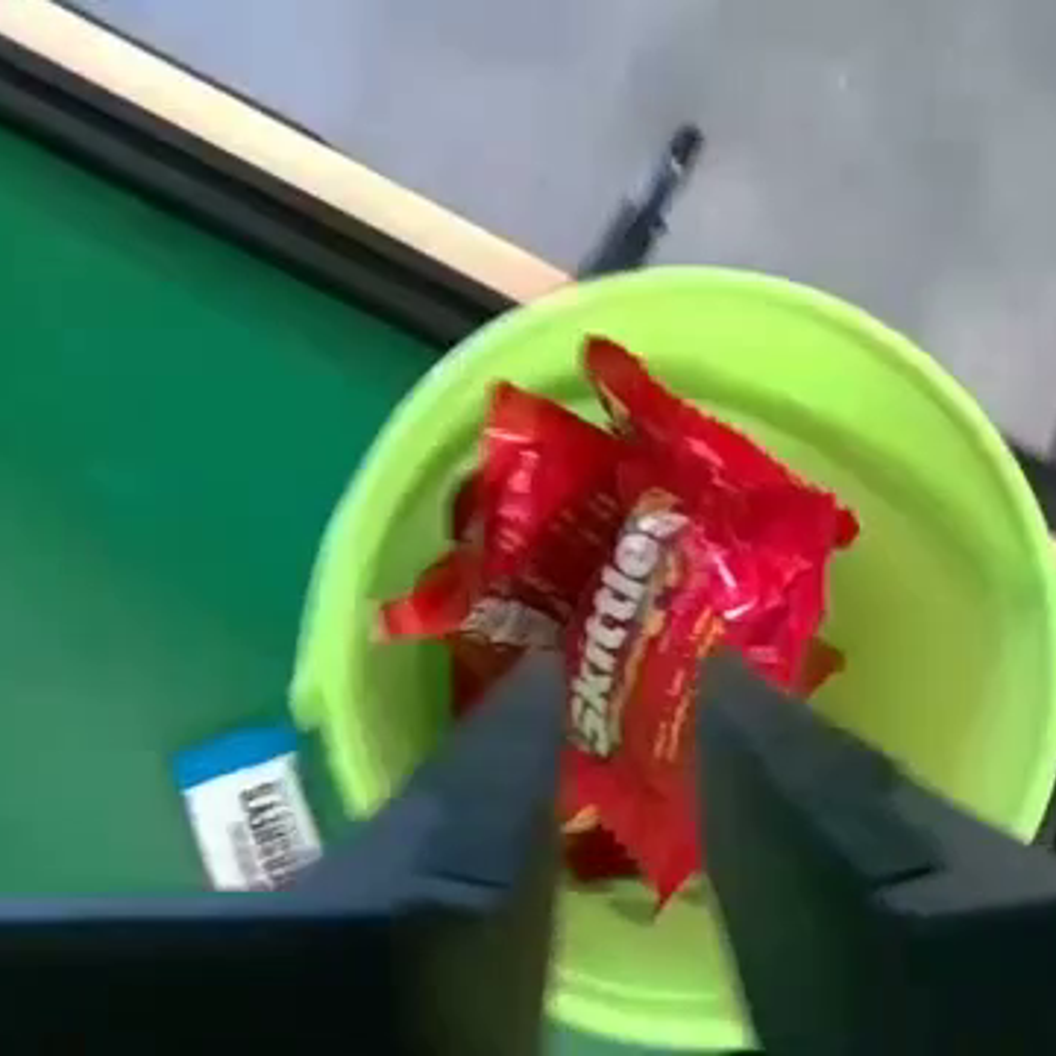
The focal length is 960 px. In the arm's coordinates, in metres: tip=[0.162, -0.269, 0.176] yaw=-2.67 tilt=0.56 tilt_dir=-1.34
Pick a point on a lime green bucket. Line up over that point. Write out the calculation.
Lime green bucket: at (951, 591)
Spot straight below the gripper: (494, 697)
Offset right in the image: about 0.103 m
Offset up in the image: about 0.025 m
Image right, in the arm's axes = (cos(yaw), sin(yaw)) = (cos(-2.67), sin(-2.67)) = (-0.891, -0.454)
Image up, in the arm's axes = (-sin(yaw), cos(yaw)) = (0.454, -0.891)
Move = offset right * image right + offset up * image up = 0.103 * (-0.891, -0.454) + 0.025 * (0.454, -0.891) = (-0.080, -0.069) m
Goal = tip + move = (0.162, -0.269) + (-0.080, -0.069) = (0.082, -0.338) m
Length of the move = sqrt((-0.080)^2 + (-0.069)^2) = 0.106 m
Lined up to begin with (within 0.02 m)? 0.106 >= 0.02, so no
